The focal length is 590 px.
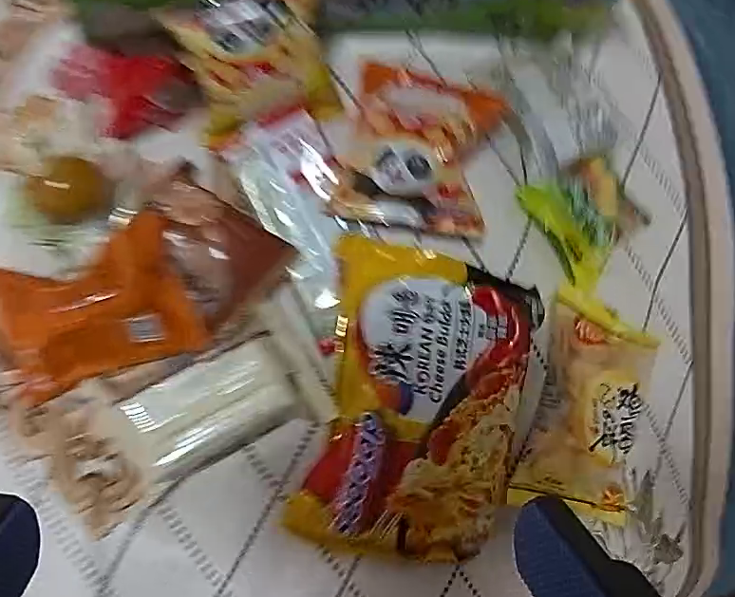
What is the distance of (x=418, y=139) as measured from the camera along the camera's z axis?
0.289 metres

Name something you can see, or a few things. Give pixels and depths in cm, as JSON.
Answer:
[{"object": "big yellow-and-red noodle packet", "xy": [417, 409], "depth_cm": 26.7}]

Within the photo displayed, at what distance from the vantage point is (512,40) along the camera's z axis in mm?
307

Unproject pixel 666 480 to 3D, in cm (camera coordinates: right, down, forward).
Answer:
(18.3, 10.4, 30.6)

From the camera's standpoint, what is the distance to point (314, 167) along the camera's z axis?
0.906 feet

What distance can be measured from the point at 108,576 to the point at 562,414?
0.238 m

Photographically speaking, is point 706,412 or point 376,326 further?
point 706,412

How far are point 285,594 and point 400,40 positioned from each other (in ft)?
0.939

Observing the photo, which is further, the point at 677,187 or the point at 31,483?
the point at 677,187

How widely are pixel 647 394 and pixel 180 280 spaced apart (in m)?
0.259

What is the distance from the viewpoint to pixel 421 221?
28.3 cm

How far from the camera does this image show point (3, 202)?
0.808ft

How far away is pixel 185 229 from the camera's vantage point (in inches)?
10.29

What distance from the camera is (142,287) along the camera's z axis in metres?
0.255

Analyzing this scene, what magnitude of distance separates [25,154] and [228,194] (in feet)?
0.355

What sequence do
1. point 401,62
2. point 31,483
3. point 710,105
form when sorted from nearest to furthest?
point 31,483 → point 401,62 → point 710,105

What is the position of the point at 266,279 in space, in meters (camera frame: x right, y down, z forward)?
(-0.046, -0.009, 0.266)

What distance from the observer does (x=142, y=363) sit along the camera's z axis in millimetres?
253
